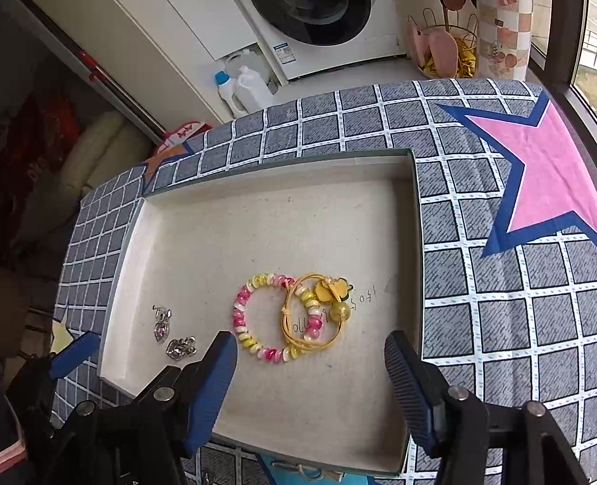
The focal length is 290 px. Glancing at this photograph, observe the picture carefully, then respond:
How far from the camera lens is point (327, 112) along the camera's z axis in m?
0.277

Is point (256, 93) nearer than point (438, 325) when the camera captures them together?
No

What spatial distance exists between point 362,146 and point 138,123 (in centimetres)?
124.2

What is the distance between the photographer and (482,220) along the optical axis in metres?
0.176

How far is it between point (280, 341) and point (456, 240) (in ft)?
0.469

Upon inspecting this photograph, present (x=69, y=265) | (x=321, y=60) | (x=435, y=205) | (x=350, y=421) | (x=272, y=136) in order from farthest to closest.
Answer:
(x=321, y=60)
(x=69, y=265)
(x=272, y=136)
(x=435, y=205)
(x=350, y=421)

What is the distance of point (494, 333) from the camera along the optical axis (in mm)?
143

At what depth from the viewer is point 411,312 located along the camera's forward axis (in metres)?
0.170

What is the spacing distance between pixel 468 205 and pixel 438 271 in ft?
0.187

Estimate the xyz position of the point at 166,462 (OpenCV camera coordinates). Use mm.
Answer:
(-31, 49, 46)

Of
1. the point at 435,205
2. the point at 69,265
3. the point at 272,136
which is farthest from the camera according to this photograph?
the point at 69,265

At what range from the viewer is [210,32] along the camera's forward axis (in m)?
0.991

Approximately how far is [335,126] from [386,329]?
0.195m

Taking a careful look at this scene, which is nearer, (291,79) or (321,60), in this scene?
(321,60)

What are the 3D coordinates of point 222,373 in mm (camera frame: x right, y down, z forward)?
(-27, 46, 92)

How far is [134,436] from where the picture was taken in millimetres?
59

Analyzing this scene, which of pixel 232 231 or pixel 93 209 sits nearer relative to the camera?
pixel 232 231

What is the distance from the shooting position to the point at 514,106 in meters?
0.200

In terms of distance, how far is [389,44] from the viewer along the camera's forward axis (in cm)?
100.1

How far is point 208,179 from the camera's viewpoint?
258 millimetres

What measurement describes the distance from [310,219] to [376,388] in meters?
0.137

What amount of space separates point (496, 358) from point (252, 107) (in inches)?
50.85

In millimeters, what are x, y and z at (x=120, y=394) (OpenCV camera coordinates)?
(-200, 163, 241)
